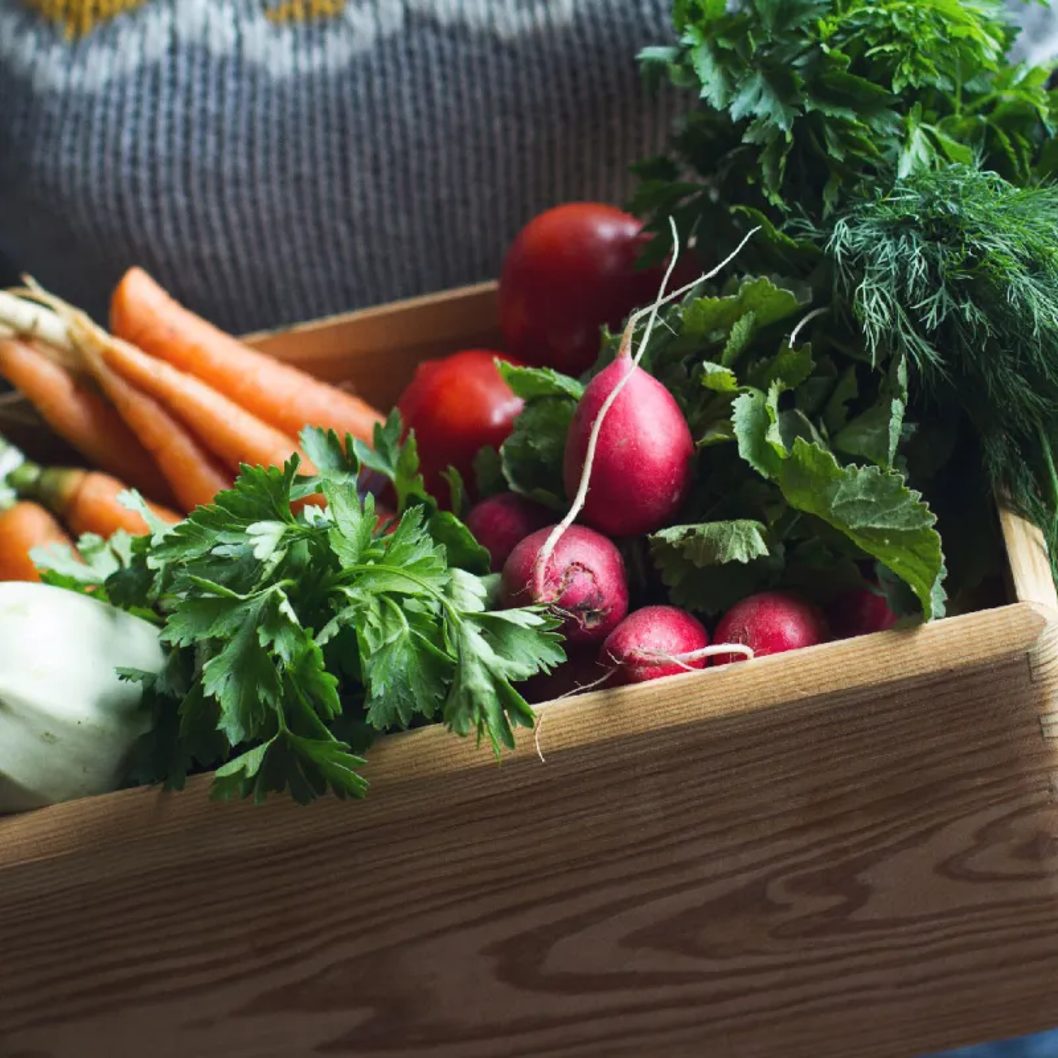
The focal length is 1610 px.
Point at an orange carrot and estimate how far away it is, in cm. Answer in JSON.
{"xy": [232, 364], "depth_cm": 62.4}
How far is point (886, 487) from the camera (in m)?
0.437
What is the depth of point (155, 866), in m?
0.452
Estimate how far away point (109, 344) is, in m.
0.606
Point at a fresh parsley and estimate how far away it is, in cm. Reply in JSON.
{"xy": [316, 627], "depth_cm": 43.8}
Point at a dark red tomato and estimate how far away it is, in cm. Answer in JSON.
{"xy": [574, 283], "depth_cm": 56.6}
